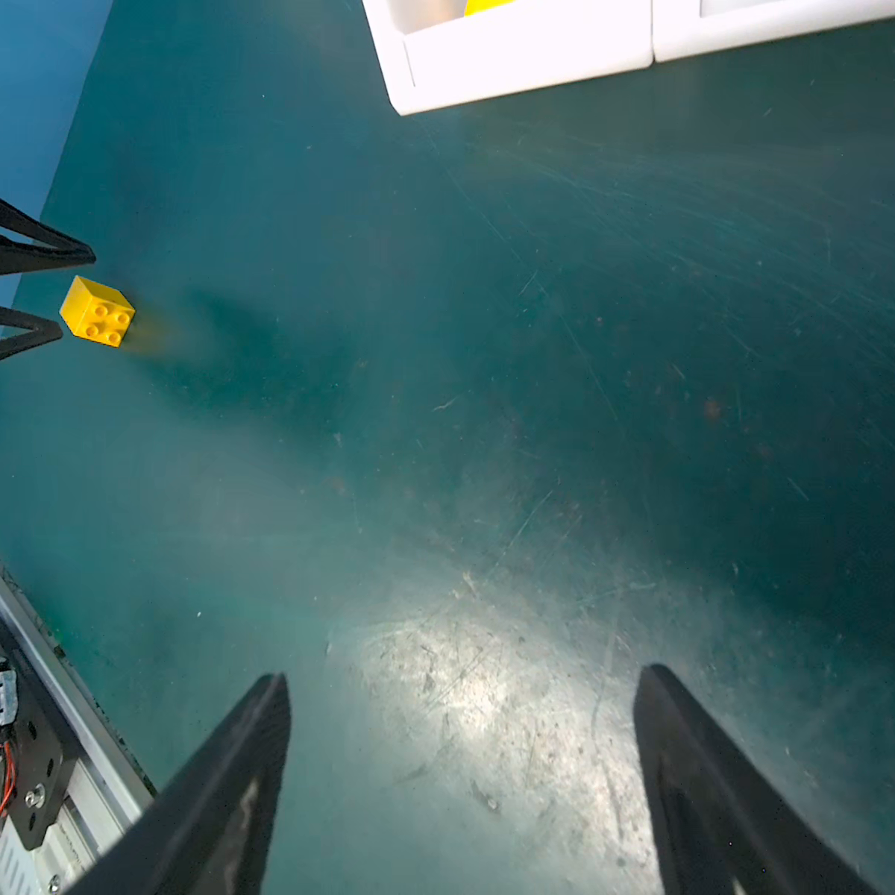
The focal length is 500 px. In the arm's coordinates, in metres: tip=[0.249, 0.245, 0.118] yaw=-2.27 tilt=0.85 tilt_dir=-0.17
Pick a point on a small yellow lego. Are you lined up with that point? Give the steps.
Small yellow lego: at (99, 312)
Where the gripper would land if lowered straight down: (598, 645)
Offset right in the picture: about -0.342 m
Offset up in the picture: about 0.194 m
Picture right, in the arm's axes = (cos(yaw), sin(yaw)) = (cos(-2.27), sin(-2.27)) = (-0.644, -0.765)
Picture up, in the arm's axes = (-sin(yaw), cos(yaw)) = (0.765, -0.644)
Move = offset right * picture right + offset up * picture up = -0.342 * (-0.644, -0.765) + 0.194 * (0.765, -0.644) = (0.369, 0.137) m
New position = tip + move = (0.249, 0.245) + (0.369, 0.137) = (0.618, 0.382) m
Length of the move = sqrt(0.369^2 + 0.137^2) = 0.394 m
Lined up (within 0.02 m)? 0.394 >= 0.02, so no
